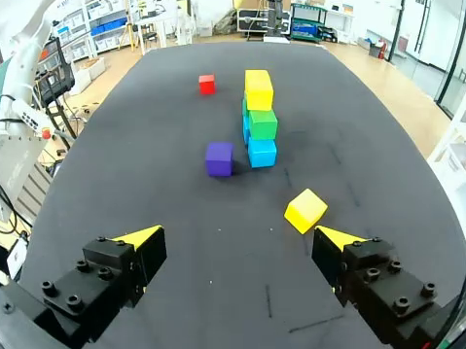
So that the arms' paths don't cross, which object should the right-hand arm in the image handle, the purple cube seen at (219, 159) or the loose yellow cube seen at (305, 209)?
the loose yellow cube
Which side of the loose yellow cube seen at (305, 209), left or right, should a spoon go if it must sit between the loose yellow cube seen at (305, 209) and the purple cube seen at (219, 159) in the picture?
left
